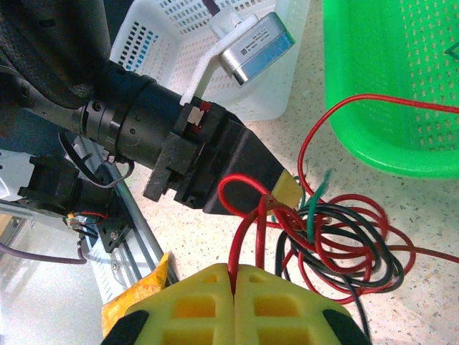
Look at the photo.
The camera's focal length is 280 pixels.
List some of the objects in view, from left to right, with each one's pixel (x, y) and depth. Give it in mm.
- white plastic basket: [164, 41], 532 mm
- green plastic basket: [392, 47], 277 mm

